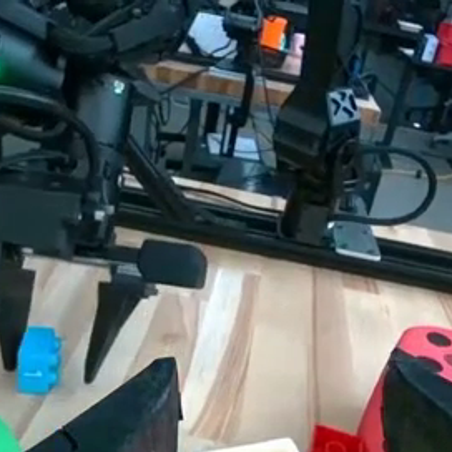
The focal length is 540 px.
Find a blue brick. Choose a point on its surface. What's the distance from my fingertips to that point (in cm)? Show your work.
Where the fingertips would meet: at (291, 385), depth ≈ 10.9 cm
Blue brick: at (42, 353), depth ≈ 35.1 cm
Ahead = object depth - fingertip depth = 35.1 - 10.9 = 24.2 cm
Right of the fingertips ≈ -13.8 cm
Down from the fingertips ≈ 2.1 cm
Distance = √(ahead² + right² + down²) = √(24.2² + (-13.8)² + 2.1²) = 27.9 cm
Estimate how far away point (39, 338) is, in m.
0.362
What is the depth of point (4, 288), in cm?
34.8
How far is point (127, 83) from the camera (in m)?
0.348
